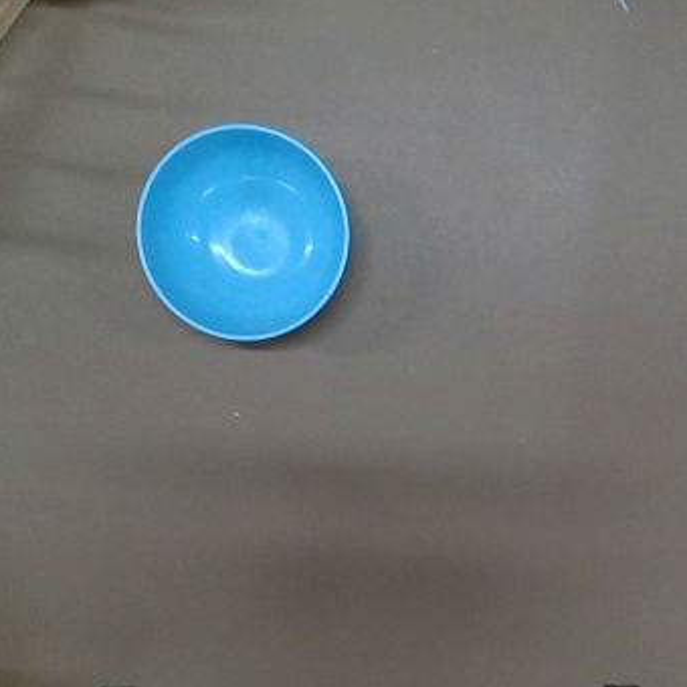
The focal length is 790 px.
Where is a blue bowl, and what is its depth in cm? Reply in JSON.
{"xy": [243, 217], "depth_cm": 53.2}
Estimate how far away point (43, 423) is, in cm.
56.1
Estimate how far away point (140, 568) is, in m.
0.577
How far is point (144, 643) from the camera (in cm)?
58.5
